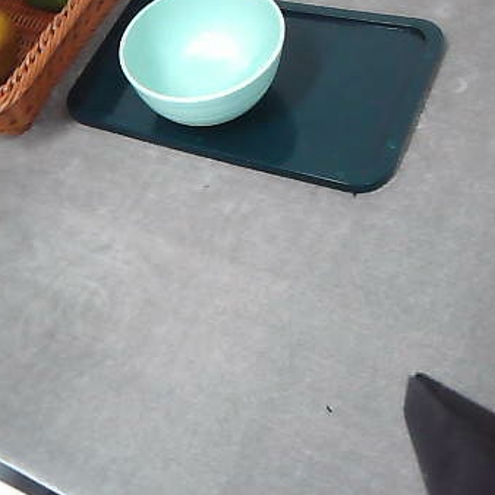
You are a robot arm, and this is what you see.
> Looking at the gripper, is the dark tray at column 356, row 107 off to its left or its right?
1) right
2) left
1
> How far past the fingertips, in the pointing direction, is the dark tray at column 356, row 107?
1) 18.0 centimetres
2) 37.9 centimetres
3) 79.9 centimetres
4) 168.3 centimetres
2
